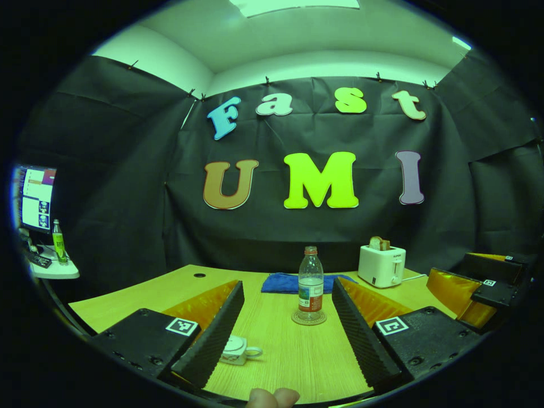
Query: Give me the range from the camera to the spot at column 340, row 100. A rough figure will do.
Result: 855 millimetres
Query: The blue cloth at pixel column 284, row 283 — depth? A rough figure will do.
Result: 601 millimetres
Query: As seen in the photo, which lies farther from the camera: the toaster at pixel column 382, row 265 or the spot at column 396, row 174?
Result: The spot at column 396, row 174
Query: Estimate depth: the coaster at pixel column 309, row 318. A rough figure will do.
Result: 357 millimetres
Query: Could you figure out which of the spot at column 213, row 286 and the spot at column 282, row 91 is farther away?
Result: The spot at column 282, row 91
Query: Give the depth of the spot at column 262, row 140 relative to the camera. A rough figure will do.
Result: 945 millimetres
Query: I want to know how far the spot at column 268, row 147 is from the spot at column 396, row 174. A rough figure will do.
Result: 671 millimetres
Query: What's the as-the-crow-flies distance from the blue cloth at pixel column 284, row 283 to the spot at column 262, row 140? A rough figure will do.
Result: 811 millimetres
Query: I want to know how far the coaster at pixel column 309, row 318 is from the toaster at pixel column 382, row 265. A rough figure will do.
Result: 323 millimetres
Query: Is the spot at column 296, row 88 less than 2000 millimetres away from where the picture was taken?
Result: Yes
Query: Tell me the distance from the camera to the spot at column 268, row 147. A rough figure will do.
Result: 922 millimetres
